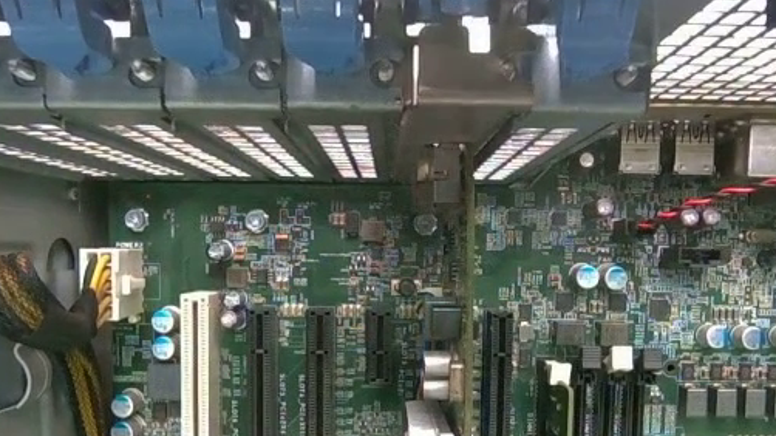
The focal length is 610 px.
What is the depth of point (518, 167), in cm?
17.4
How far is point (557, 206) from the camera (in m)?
0.213
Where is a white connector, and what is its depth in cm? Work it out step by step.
Location: (127, 260)
Endpoints: (112, 248), (112, 319)
Size in pixels = 319 - 248 = 71 px
Real size ≈ 2.2 cm
Depth = focal length × real size / size in pixels = 610 × 2.2 / 71 = 18.9 cm
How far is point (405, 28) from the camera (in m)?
0.102
